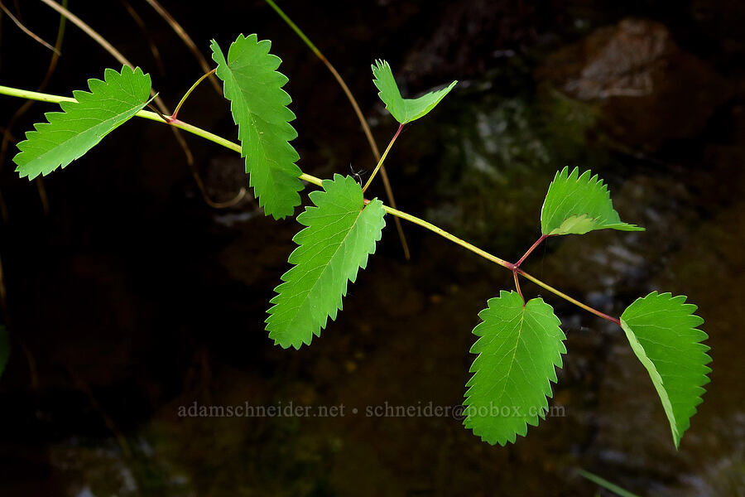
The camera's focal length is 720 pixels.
Judging by the image, how wide do you think the branching stem at [382, 158] is? (in metres)
-> 0.001 m
The branching stem at [382, 158] — depth?
(A) 0.262 m
(B) 0.157 m
(C) 0.731 m
(D) 0.438 m
-> (B) 0.157 m
wondering how long the branching stem at [382, 158] is
(in metres)
-> 0.017 m
